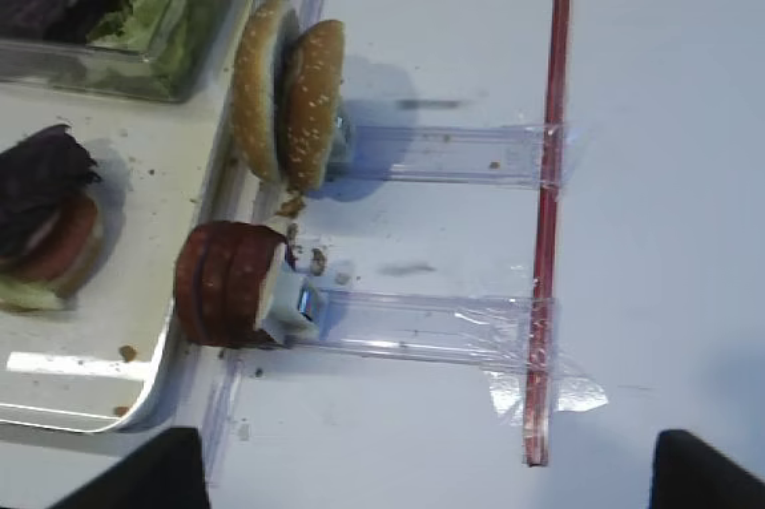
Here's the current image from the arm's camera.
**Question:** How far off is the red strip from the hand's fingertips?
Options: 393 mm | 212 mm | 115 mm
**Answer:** 212 mm

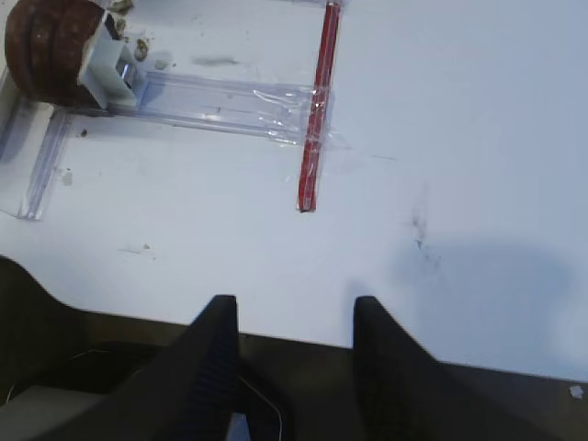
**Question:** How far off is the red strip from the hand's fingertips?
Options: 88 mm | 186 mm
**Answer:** 186 mm

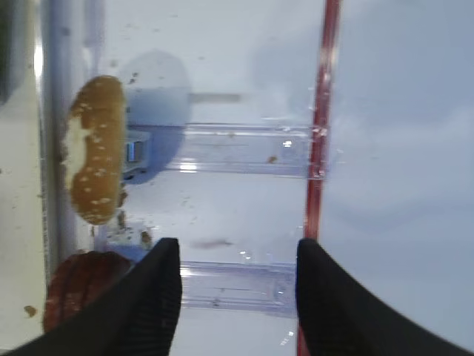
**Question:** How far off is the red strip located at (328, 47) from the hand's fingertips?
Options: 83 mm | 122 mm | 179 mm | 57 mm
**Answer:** 179 mm

